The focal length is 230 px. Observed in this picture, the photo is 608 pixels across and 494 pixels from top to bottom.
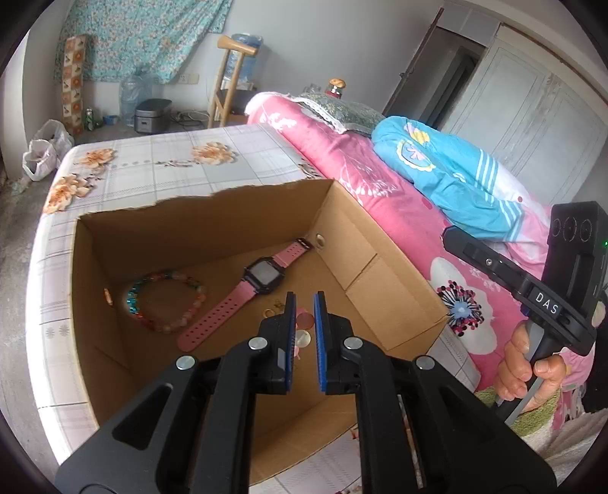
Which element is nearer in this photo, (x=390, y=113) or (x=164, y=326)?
(x=164, y=326)

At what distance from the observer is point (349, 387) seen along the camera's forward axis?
66mm

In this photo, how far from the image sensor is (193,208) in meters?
0.204

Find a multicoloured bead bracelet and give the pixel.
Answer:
(167,304)

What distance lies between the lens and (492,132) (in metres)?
1.718

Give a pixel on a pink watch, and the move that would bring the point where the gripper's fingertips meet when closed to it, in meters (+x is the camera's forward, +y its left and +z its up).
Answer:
(262, 276), offset (0.146, 0.052, -0.007)

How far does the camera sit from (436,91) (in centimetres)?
257.0

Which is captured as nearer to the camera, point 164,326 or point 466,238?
point 466,238

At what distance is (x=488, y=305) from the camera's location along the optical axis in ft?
1.252

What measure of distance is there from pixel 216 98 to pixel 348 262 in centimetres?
113.2

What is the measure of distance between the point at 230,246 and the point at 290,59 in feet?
6.927

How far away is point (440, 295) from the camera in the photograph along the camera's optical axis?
0.366 m

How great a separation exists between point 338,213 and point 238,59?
811 millimetres

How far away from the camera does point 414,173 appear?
0.615m

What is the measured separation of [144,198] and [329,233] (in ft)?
0.985

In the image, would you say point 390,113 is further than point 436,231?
Yes

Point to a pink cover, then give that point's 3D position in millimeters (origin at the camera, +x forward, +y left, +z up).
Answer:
(361, 171), at (546, -137, 173)

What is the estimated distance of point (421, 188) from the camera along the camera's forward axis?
62.0 cm

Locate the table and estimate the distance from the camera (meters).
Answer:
[171, 163], 0.388 meters

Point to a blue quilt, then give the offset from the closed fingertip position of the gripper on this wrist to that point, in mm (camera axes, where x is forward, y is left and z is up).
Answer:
(437,163), offset (460, -394, 268)

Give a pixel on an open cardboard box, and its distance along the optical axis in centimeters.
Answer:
[395, 304], 25.3 centimeters

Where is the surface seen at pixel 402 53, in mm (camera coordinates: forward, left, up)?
(1833, -1103, 2148)

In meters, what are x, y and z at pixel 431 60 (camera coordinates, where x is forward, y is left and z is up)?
(2.081, -1.691, 2.446)
